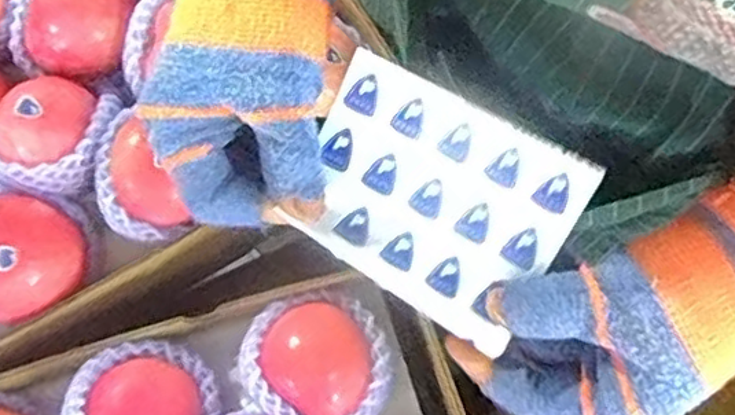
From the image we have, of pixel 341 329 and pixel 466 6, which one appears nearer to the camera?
pixel 466 6

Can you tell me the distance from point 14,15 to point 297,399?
34.7cm

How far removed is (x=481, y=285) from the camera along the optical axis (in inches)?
11.66

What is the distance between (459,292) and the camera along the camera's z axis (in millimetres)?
295

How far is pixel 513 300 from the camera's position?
278 millimetres

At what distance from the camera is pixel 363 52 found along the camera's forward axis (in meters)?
0.291

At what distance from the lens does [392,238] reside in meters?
0.299

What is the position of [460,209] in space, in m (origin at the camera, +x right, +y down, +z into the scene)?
(0.036, 0.001, 0.296)

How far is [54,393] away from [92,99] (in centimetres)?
21.7

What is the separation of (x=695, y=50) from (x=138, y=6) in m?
0.423

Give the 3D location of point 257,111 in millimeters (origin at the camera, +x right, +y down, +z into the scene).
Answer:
(-40, -35, 279)

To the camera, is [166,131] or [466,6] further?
[466,6]

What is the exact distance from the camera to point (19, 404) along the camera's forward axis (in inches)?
21.19

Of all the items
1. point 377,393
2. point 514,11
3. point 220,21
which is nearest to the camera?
point 220,21

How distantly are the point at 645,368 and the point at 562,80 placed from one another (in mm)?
145

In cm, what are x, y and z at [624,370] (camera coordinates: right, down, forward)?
(9.0, 5.7, 27.4)

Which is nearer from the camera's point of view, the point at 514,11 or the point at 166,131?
the point at 166,131

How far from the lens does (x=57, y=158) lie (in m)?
0.526

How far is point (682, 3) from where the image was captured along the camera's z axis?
0.703ft

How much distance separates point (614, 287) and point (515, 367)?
5.3cm

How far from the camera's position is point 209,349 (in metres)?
0.544

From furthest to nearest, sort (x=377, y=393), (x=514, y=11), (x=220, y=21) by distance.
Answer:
(x=377, y=393) > (x=514, y=11) > (x=220, y=21)

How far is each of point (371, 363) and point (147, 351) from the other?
152 millimetres
